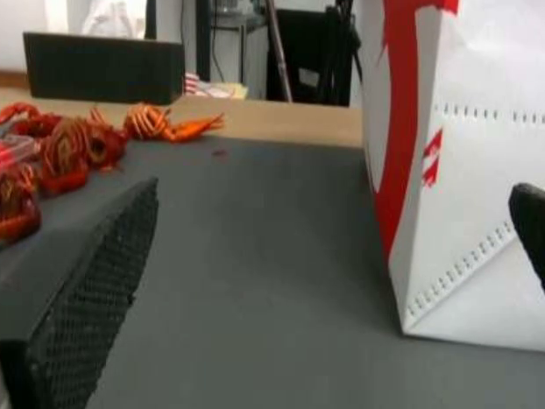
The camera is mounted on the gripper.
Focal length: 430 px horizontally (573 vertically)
What depth does the camera see pixel (4, 0) at?
=> 74.9 cm
Next: pixel (72, 386) or pixel (252, 56), which is closer to the camera?
=> pixel (72, 386)
How far does the camera sit from pixel (55, 165)?
=> 39.4 cm
How far apart, point to point, are pixel (116, 169) and pixel (55, 165)?
=> 5.7 cm
I'm checking: pixel (357, 210) further than 50 cm from the camera? Return a boolean.
=> false
Which is closest to the camera between pixel (277, 234) and pixel (116, 169)?
=> pixel (277, 234)
